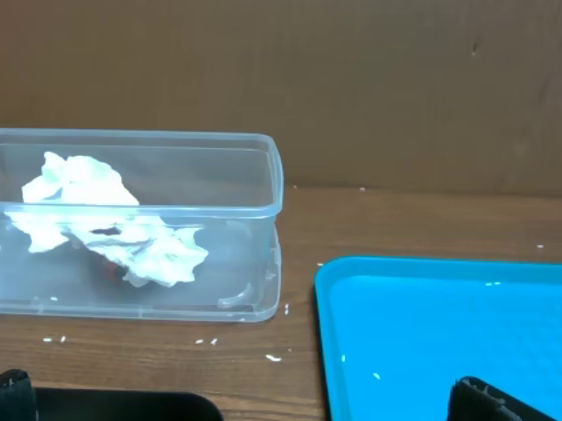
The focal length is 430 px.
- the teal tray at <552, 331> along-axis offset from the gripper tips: 219 mm
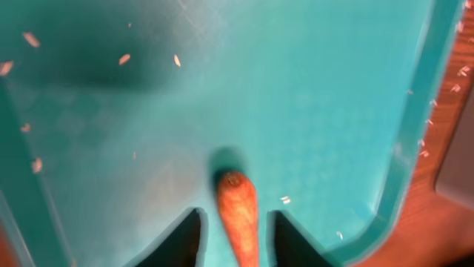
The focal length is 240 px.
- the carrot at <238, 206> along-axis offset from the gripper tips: 46 mm
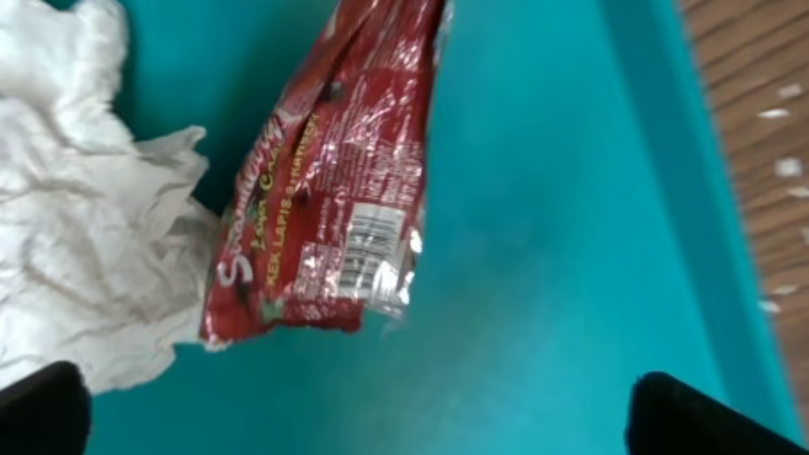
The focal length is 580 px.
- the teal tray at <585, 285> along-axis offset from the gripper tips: 96 mm
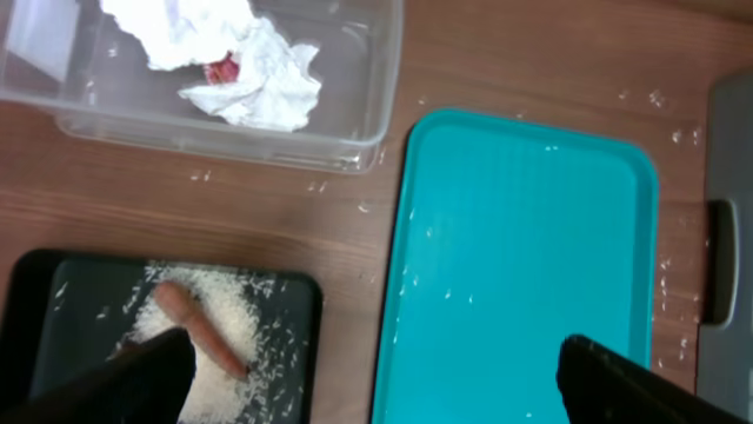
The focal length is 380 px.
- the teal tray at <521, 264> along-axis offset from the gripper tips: 289 mm
